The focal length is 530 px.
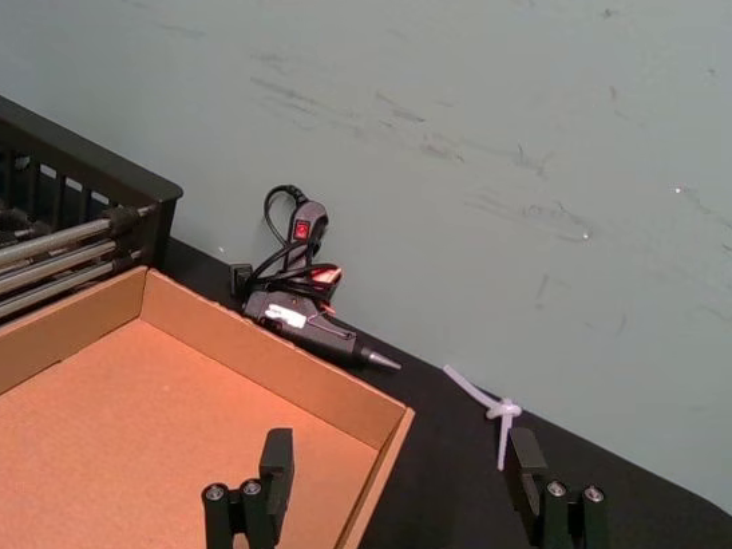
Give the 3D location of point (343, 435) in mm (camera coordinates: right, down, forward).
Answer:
(-15, 104, 339)

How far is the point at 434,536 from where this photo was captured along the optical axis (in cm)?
29.2

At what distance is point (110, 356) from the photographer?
32.9cm

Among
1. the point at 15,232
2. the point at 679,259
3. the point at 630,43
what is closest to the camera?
the point at 630,43

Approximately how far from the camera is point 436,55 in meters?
0.36

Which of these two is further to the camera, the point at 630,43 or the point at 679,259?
the point at 679,259

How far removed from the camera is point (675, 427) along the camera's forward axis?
39.2 cm

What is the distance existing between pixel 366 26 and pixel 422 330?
23.3 cm

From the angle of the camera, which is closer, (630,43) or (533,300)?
(630,43)

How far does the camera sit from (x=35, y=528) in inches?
8.95

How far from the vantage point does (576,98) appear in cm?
34.1

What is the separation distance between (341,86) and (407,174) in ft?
0.26

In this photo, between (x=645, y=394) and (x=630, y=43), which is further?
(x=645, y=394)

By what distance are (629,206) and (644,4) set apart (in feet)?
0.41

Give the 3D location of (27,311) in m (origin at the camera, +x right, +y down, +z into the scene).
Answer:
(-0.186, 0.020, 0.293)

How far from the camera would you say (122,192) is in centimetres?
34.8

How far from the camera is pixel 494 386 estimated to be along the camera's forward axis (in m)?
0.43

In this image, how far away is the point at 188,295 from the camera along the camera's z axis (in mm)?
351

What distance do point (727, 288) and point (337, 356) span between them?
0.905 feet

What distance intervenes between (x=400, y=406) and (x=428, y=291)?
12.2 cm

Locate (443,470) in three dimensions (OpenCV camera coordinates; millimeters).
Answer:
(51, 128, 340)

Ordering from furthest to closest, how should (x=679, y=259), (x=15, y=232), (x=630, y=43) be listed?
(x=15, y=232), (x=679, y=259), (x=630, y=43)

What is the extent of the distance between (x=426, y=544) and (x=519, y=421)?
16.0 centimetres
